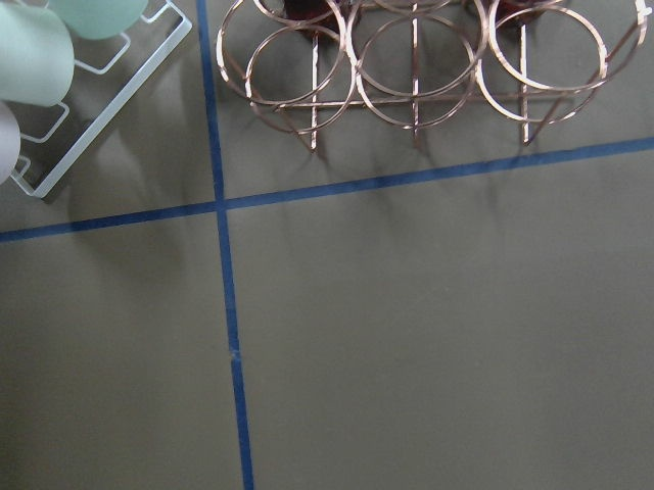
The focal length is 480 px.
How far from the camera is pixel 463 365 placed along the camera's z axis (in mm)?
386

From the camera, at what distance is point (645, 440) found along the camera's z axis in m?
0.36

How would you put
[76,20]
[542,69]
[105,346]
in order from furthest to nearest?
[105,346] → [542,69] → [76,20]

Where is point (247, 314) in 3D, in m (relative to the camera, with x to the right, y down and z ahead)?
(-0.070, 0.059, 0.420)

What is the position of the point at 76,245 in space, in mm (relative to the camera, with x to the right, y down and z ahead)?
(-241, -2, 456)

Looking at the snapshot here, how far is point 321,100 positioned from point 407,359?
236mm

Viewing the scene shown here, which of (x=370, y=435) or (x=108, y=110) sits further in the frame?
(x=108, y=110)

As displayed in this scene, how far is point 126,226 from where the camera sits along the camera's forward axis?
44.8 centimetres

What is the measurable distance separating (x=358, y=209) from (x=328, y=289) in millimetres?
73

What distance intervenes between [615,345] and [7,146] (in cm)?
49.5

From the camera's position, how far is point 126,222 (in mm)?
448

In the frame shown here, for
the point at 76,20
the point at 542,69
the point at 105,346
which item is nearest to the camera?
the point at 76,20

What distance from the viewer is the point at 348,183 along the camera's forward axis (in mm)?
413

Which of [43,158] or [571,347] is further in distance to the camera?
[43,158]

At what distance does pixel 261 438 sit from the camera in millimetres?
411

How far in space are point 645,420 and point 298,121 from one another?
36.8cm

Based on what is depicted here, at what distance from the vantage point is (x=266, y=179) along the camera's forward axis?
0.43 metres

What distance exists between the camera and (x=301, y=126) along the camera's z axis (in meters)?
0.42

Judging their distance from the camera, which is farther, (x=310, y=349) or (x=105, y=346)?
(x=105, y=346)

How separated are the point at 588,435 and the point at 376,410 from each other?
0.16 meters

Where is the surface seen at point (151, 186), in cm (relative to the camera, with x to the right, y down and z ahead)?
(-16.5, -5.8, 44.6)

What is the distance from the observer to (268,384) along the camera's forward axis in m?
0.41

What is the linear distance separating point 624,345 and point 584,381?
41 mm
